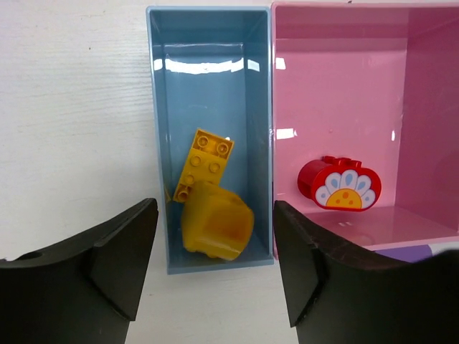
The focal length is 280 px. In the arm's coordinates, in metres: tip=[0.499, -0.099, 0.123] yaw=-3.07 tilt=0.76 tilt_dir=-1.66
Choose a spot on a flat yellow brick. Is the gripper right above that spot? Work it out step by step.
Flat yellow brick: pixel (204, 161)
Going straight down, the gripper lands at: (208, 194)
Gap right in the image ≈ 0.001 m
Gap up in the image ≈ 0.017 m
Image right, in the arm's axes = (cos(yaw), sin(yaw)) = (cos(-3.07), sin(-3.07)) = (-0.997, -0.072)
Image up, in the arm's axes = (-sin(yaw), cos(yaw)) = (0.072, -0.997)
Move = gap right × image right + gap up × image up = 0.001 × (-0.997, -0.072) + 0.017 × (0.072, -0.997) = (0.000, -0.017) m
Goal = tip + move = (0.499, -0.099) + (0.000, -0.017) = (0.499, -0.116) m
Length of the move = √(0.000² + (-0.017)²) = 0.017 m
Lined up (within 0.02 m)? 0.017 < 0.02, so yes
